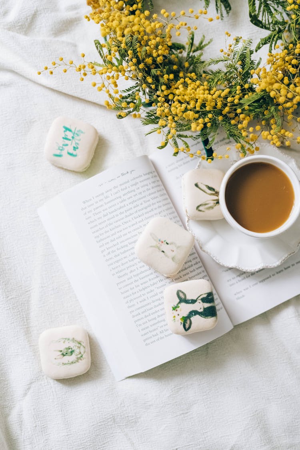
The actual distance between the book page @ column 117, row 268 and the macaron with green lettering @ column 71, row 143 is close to 0.138 m.
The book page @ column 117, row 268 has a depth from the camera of 0.576 m.
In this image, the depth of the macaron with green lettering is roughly 0.585 m.
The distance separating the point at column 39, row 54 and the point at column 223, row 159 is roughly 0.227 m.
